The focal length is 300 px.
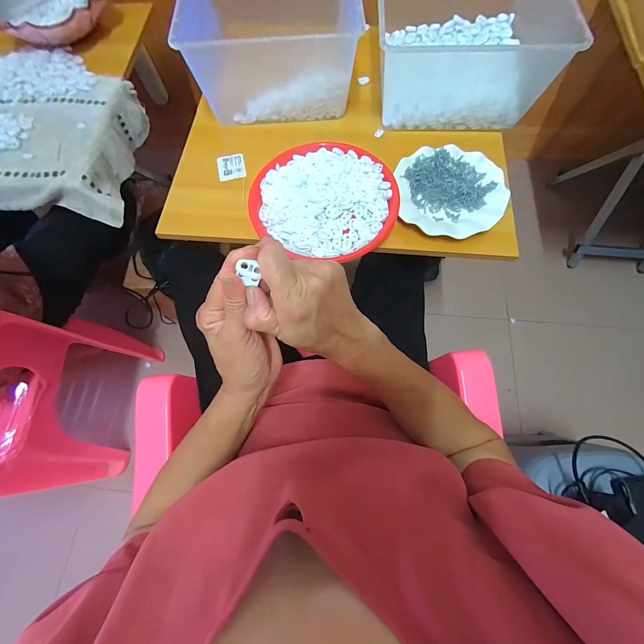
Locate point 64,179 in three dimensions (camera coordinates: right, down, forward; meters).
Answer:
(-0.465, -0.258, 0.534)

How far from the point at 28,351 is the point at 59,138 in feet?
1.339

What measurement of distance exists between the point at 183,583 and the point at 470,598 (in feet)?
0.583

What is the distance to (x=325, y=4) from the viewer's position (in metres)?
0.647

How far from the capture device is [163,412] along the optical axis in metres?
0.400

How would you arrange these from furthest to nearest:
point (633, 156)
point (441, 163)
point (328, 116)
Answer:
point (633, 156), point (328, 116), point (441, 163)

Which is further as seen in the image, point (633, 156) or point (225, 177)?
point (633, 156)

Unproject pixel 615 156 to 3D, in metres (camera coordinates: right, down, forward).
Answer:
(0.799, -0.450, 0.803)

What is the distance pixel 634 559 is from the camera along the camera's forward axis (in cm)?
18.3

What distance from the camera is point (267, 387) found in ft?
0.899

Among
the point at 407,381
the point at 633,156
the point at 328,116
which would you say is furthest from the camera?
the point at 633,156

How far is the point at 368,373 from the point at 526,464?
1.582 ft

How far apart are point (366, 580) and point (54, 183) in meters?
0.741

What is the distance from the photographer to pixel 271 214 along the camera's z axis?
1.539ft

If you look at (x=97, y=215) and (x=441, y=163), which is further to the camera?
(x=97, y=215)

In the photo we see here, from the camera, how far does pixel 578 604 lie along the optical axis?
5.86 inches

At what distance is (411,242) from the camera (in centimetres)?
47.9

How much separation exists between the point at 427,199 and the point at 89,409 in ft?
3.476

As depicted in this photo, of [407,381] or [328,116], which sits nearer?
[407,381]

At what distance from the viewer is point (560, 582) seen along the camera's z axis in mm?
159

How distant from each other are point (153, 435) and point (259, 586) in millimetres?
278

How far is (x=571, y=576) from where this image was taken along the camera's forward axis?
0.159 meters

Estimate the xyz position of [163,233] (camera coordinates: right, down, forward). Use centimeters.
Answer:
(-27.0, -15.1, 50.1)
